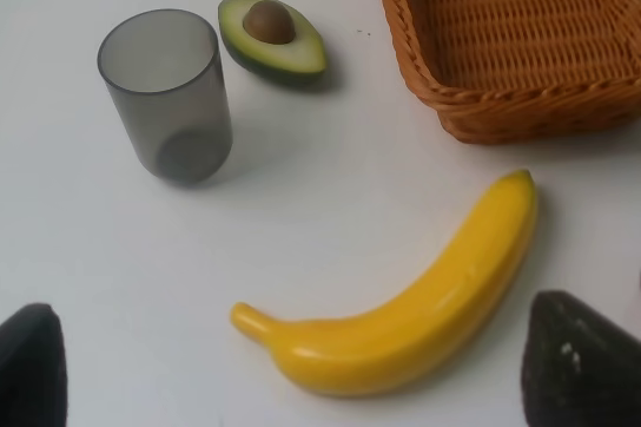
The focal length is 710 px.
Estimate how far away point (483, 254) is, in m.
0.387
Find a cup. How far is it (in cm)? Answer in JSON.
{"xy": [167, 94], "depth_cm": 39.2}
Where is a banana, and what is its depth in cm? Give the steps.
Pixel: (405, 303)
Endpoints: (275, 365), (528, 245)
Span in the image = √((528 − 275)² + (365 − 245)²) = 280 px
Actual span ≈ 15.4 cm
Depth = focal length × actual span ÷ span in the image = 710 × 15.4 ÷ 280 = 39.0 cm
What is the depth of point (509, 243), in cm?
39.2
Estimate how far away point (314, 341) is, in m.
0.366
